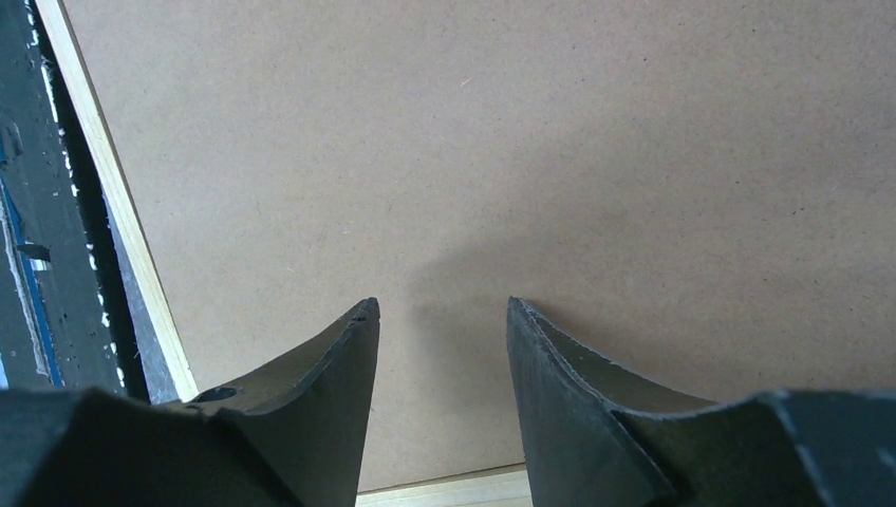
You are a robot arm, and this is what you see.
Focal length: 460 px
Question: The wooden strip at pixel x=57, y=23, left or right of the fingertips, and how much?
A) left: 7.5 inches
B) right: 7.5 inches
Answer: A)

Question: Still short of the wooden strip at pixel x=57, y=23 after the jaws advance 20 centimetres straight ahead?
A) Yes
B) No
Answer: B)

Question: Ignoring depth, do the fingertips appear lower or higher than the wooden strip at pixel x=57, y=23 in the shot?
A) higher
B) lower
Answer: B)

